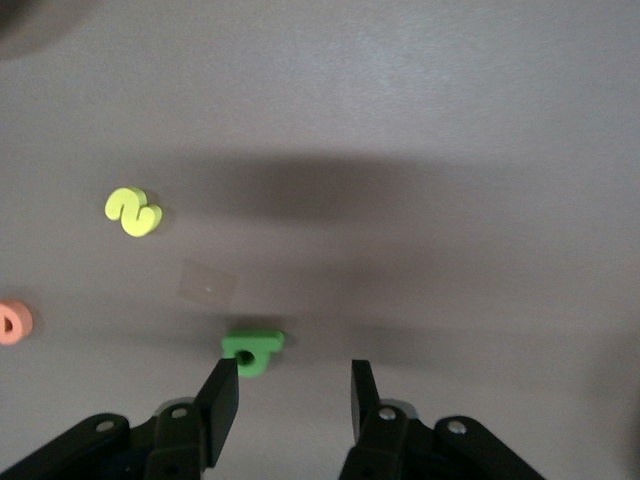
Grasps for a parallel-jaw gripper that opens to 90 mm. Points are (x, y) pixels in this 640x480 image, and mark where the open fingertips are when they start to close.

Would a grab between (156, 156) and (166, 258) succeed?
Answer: No

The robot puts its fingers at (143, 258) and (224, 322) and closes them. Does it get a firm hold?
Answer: No

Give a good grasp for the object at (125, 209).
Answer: [[116, 239], [159, 179]]

